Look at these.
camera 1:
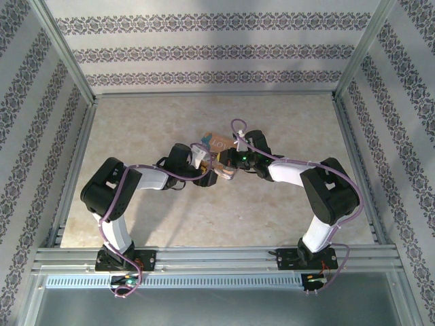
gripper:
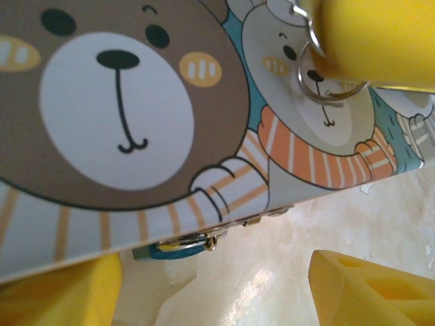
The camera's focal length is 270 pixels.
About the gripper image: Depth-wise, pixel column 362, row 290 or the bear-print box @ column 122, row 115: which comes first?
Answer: the bear-print box @ column 122, row 115
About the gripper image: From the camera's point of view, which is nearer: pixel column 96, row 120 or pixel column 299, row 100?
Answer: pixel column 96, row 120
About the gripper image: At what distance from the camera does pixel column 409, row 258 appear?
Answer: about 18.3 cm
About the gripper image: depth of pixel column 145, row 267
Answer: about 10.3 cm
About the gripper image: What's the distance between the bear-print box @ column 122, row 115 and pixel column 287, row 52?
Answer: about 4.2 cm
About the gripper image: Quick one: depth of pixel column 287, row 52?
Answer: about 6.1 cm
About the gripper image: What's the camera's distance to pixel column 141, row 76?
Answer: about 4.2 cm
